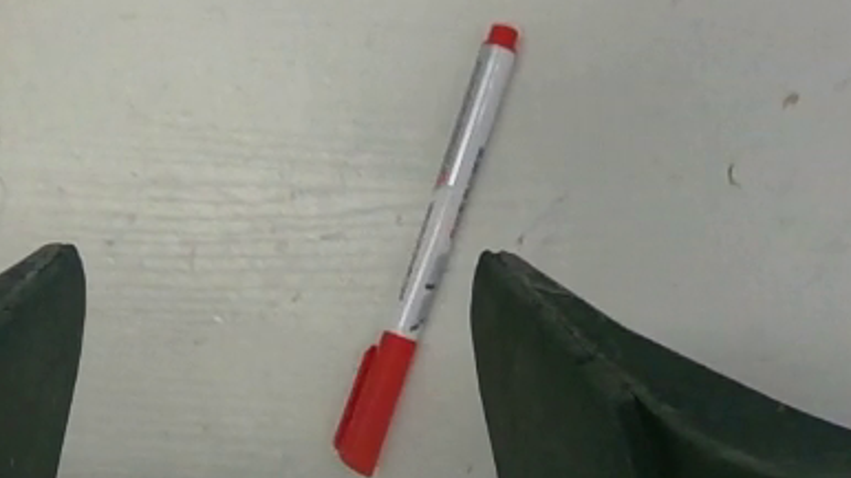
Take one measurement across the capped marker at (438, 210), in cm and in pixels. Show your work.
True size: about 14.2 cm
Edge pixels: (349, 468), (502, 25)
Size in pixels = sqrt((502 - 349)^2 + (468 - 25)^2) = 469 px
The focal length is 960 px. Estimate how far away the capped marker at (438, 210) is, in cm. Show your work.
Depth = focal length * true size / size in pixels = 960 * 14.2 / 469 = 29.1 cm
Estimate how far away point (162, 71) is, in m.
0.32
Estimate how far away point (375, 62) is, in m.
0.31
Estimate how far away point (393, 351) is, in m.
0.29
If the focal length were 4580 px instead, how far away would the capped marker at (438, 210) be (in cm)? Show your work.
Depth = focal length * true size / size in pixels = 4580 * 14.2 / 469 = 138.7 cm
